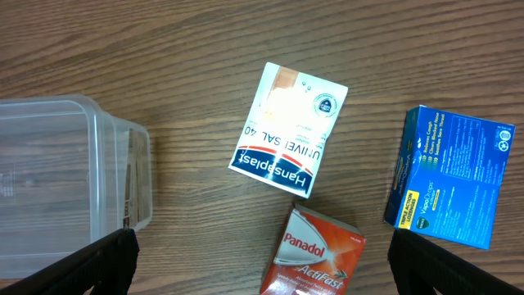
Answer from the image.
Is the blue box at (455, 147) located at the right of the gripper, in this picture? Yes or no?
Yes
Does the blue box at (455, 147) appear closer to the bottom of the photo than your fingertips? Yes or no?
No.
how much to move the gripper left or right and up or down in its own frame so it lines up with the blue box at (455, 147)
Move the gripper 6.8 in to the right and 1.0 in down.
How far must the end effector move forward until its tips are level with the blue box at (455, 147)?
Looks like 5.5 in.
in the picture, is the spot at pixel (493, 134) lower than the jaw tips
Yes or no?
No.
